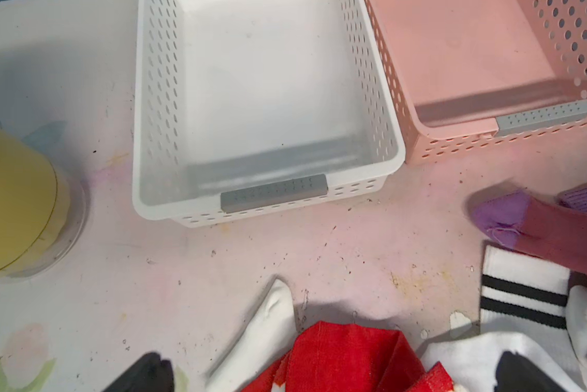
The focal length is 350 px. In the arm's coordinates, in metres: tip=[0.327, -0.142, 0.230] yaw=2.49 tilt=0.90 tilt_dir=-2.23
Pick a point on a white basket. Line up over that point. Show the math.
White basket: at (274, 194)
Going straight down, the gripper lands at: (331, 339)
Gap right in the image ≈ -0.044 m
Gap up in the image ≈ 0.092 m
Image right, in the arm's axes = (cos(yaw), sin(yaw)) = (cos(2.49), sin(2.49)) = (-0.795, 0.606)
Image up, in the arm's axes = (-sin(yaw), cos(yaw)) = (-0.606, -0.795)
Move = gap right · image right + gap up · image up = -0.044 · (-0.795, 0.606) + 0.092 · (-0.606, -0.795) = (-0.021, -0.100) m
New position = tip + move = (0.327, -0.142) + (-0.021, -0.100) = (0.306, -0.242) m
Distance to move = √((-0.021)² + (-0.100)²) = 0.102 m
Already lined up (within 0.02 m)? 0.102 ≥ 0.02, so no
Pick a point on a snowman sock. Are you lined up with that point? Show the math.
Snowman sock: at (345, 369)
Going straight down, the gripper lands at: (331, 339)
Gap right in the image ≈ 0.010 m
Gap up in the image ≈ -0.019 m
Image right, in the arm's axes = (cos(yaw), sin(yaw)) = (cos(2.49), sin(2.49)) = (-0.795, 0.606)
Image up, in the arm's axes = (-sin(yaw), cos(yaw)) = (-0.606, -0.795)
Move = gap right · image right + gap up · image up = 0.010 · (-0.795, 0.606) + (-0.019) · (-0.606, -0.795) = (0.004, 0.021) m
New position = tip + move = (0.327, -0.142) + (0.004, 0.021) = (0.331, -0.121) m
Distance to move = √(0.004² + 0.021²) = 0.021 m
Lined up (within 0.02 m)? 0.021 ≥ 0.02, so no
